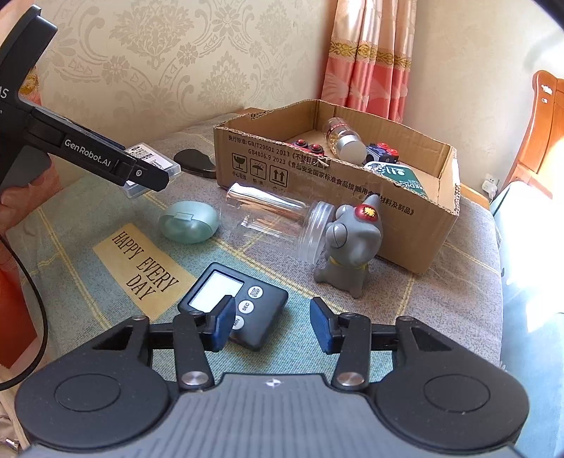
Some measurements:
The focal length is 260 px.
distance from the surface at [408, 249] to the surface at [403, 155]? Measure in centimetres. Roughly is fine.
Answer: 25 centimetres
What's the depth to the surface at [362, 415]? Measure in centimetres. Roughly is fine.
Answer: 4 centimetres
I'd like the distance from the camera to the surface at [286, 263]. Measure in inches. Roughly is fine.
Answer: 9 inches
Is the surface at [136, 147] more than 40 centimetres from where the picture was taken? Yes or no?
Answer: No
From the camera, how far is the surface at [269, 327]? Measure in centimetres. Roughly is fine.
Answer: 17 centimetres
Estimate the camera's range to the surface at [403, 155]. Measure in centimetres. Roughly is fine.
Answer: 38 centimetres
